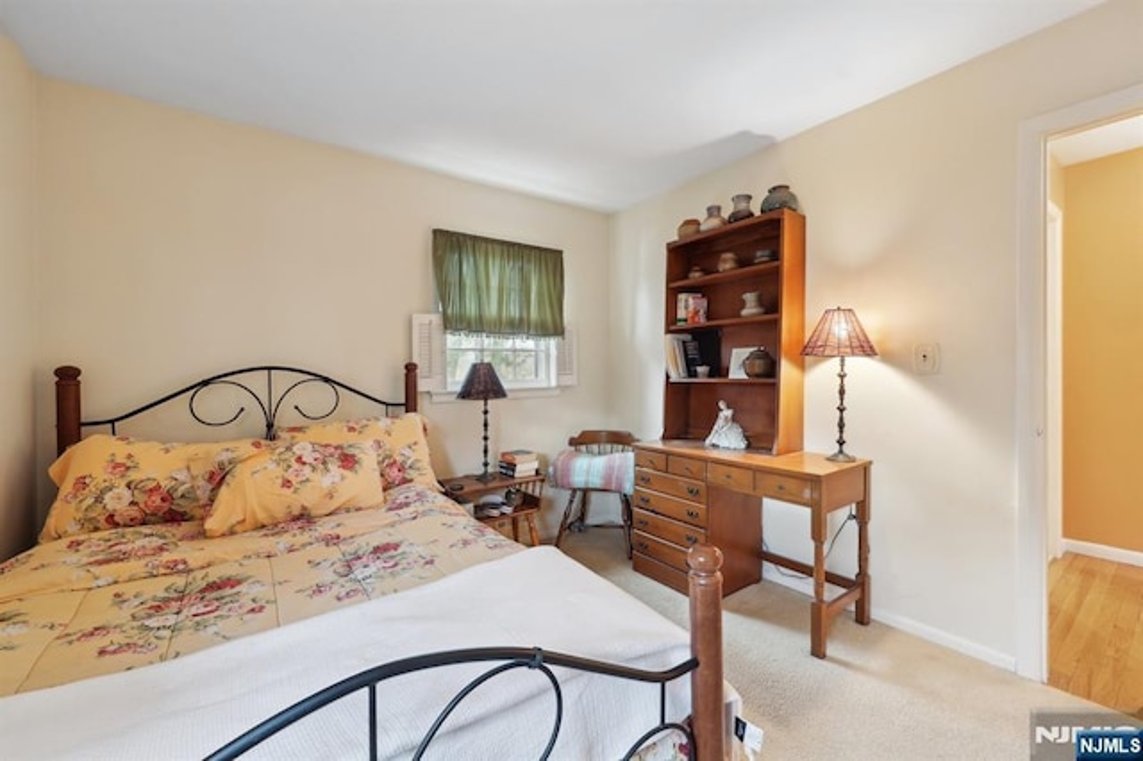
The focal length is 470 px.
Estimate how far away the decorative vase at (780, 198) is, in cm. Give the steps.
Endpoints: (760, 204), (800, 204)
Real size ≈ 21.8 cm
Size in pixels = 800 - 760 = 40 px
Depth = focal length * real size / size in pixels = 470 * 21.8 / 40 = 256.1 cm
